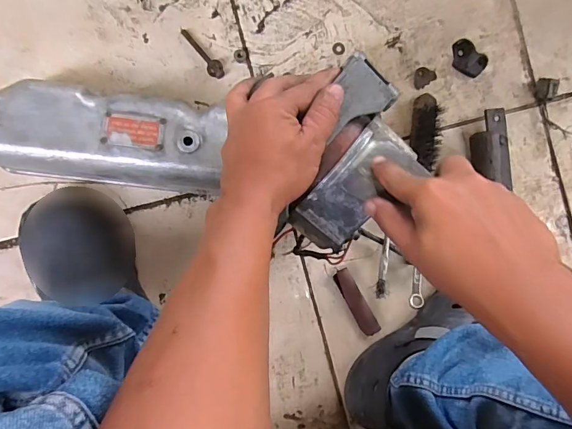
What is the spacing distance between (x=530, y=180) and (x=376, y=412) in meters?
0.403

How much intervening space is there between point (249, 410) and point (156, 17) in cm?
52.4

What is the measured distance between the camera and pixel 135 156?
0.479 meters

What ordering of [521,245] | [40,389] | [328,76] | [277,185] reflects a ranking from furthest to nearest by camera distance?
[328,76]
[277,185]
[521,245]
[40,389]

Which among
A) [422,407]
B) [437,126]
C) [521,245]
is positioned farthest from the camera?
[437,126]

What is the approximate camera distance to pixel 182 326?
0.718 ft

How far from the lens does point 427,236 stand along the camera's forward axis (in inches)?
10.47

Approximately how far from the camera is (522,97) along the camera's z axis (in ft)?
1.995

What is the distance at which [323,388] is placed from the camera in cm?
58.5

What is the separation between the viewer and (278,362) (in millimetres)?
583

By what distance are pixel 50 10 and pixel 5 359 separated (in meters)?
0.492

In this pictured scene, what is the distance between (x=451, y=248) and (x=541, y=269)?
0.050m

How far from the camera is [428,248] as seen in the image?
265mm

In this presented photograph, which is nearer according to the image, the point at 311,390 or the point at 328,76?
the point at 328,76

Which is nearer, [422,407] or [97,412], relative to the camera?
[97,412]

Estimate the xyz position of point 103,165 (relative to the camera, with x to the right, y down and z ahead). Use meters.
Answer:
(-0.208, -0.056, 0.483)

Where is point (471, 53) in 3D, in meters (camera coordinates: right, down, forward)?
(0.266, -0.231, 0.590)

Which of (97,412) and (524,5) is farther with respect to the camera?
(524,5)

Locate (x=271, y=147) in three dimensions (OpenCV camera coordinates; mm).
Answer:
(-10, -50, 310)

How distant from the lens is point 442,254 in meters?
0.259

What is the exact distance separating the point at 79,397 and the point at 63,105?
384 mm

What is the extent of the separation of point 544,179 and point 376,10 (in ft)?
1.160

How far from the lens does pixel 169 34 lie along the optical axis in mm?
559
